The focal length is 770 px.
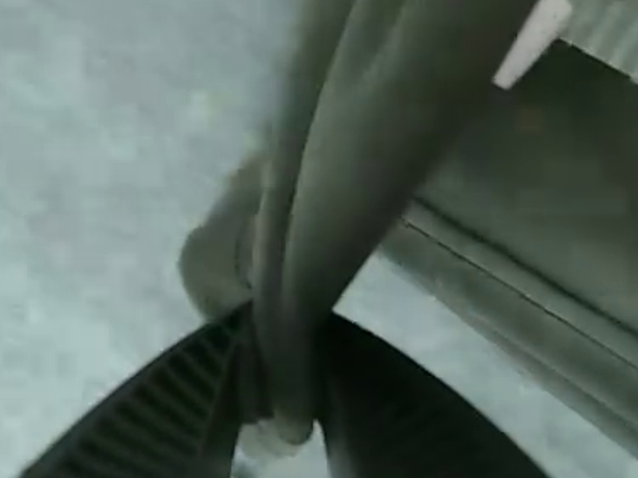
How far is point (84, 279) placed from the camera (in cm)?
25.2

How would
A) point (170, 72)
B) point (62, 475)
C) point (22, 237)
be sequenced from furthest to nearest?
point (22, 237), point (170, 72), point (62, 475)

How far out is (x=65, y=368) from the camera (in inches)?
10.46

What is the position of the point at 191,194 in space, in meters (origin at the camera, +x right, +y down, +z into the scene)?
(-0.037, -0.013, 0.225)

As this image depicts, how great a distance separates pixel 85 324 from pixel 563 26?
0.587 feet

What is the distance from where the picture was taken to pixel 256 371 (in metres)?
0.13

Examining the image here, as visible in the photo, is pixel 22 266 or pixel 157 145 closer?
pixel 157 145

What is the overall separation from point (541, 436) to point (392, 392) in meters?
0.10

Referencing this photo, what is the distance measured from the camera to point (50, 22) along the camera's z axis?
23.4 centimetres

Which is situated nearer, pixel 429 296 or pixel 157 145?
pixel 429 296

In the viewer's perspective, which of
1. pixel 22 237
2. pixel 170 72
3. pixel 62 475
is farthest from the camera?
pixel 22 237

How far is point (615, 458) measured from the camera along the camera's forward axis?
188mm

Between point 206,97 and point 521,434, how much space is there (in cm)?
12.3

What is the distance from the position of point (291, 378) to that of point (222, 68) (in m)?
0.11

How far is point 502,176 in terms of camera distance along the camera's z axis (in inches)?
6.46

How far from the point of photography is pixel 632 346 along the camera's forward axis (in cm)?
16.3

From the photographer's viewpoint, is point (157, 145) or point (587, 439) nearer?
point (587, 439)

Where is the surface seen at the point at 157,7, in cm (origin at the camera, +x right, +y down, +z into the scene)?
(-4.6, -6.6, 21.5)

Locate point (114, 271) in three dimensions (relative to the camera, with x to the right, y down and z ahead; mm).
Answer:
(-65, 10, 245)

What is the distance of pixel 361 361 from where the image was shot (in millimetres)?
117

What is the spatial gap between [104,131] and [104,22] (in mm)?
33

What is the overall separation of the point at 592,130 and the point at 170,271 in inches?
5.23

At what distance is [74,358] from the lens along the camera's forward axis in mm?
263
